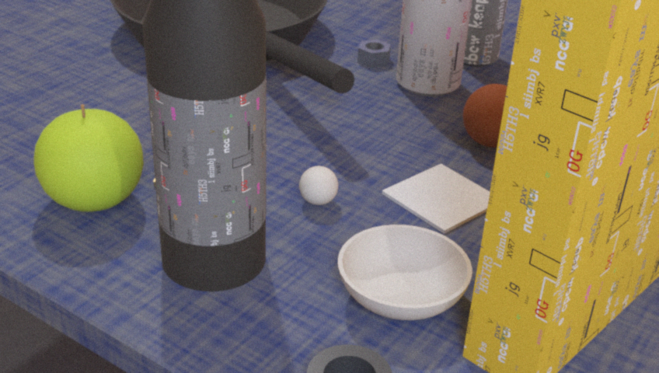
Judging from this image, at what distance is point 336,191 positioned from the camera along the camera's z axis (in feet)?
2.317

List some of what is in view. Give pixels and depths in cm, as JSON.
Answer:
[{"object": "nut", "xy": [374, 53], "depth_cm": 92.5}, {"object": "bowl", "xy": [404, 271], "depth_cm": 64.0}]

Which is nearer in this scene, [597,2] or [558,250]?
[597,2]

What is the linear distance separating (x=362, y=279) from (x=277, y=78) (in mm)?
337

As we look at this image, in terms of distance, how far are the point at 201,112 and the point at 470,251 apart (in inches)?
9.63

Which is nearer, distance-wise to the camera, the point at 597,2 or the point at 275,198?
the point at 597,2

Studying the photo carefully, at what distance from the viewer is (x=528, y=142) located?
0.471m

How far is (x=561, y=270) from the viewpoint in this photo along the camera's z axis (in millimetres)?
492

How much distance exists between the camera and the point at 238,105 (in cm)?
54.7

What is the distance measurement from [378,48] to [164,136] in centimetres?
43.7

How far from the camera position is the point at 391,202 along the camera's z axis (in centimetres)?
72.1

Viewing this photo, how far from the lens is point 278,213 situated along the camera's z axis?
27.64 inches

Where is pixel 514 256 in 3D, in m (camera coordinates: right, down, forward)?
(0.107, 0.041, 0.509)

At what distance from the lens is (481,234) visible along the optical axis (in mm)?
689

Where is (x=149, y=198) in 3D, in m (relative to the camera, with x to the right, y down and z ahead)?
(-0.145, 0.010, 0.712)

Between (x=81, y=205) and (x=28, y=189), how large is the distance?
0.078m

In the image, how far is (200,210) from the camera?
22.86 inches

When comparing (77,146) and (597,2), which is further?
(77,146)
